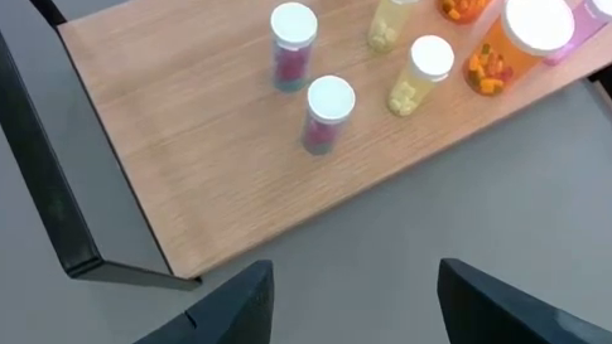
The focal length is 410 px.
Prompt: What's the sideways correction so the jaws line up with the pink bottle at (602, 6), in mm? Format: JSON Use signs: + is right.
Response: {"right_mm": 172}

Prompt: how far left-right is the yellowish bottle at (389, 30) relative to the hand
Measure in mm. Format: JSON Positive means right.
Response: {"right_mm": 34}

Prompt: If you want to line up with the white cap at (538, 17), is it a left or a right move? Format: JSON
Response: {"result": "right"}

